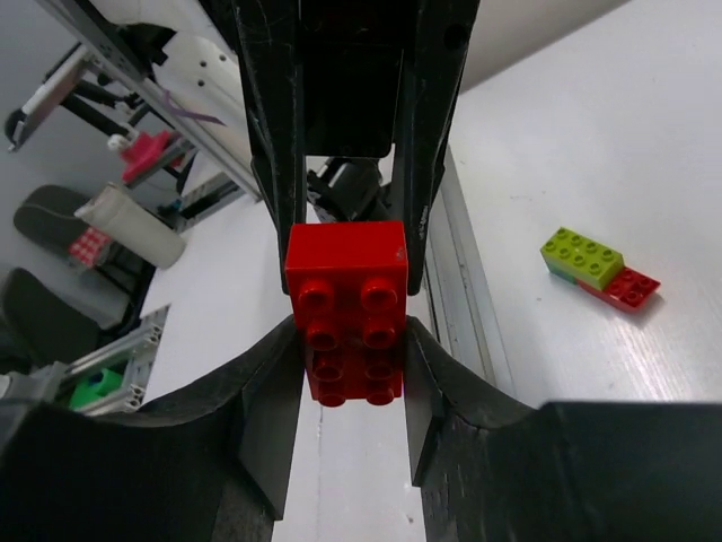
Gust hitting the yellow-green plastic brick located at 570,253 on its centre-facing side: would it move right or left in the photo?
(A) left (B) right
B
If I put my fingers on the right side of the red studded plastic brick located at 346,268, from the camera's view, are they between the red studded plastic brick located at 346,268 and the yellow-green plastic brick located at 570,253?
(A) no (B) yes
B
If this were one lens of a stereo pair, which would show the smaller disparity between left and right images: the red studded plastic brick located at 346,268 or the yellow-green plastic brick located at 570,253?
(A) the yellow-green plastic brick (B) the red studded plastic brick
A
